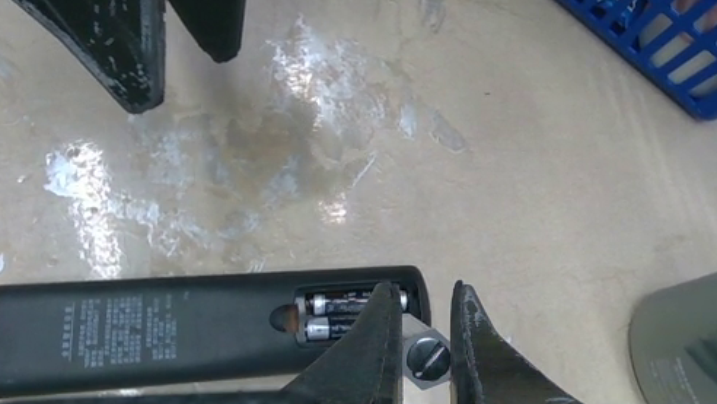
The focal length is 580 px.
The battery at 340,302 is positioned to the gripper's left.
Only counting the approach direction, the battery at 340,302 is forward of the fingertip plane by 0.057 meters.
